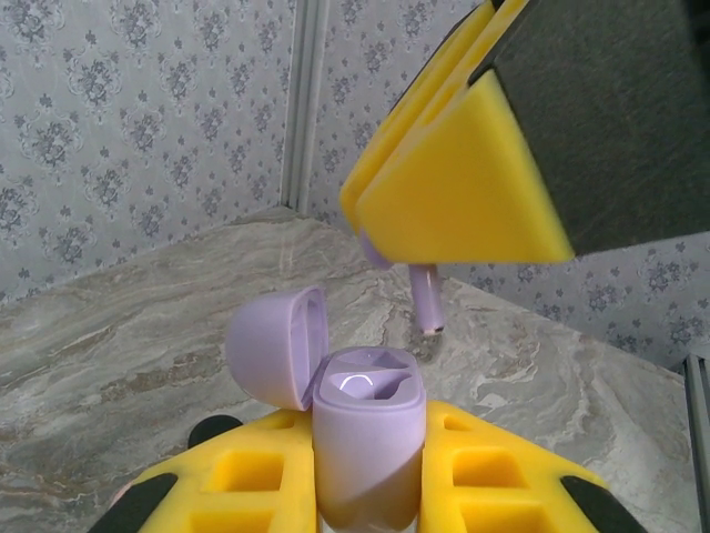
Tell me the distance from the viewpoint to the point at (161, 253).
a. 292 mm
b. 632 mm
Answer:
b
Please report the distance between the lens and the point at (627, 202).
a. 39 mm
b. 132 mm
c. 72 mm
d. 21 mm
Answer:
c
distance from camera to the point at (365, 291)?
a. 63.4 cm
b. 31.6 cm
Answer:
a
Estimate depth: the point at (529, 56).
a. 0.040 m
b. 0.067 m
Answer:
b
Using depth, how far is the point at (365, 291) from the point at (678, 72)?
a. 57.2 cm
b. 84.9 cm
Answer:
a
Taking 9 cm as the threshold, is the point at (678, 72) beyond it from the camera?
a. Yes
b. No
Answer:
b
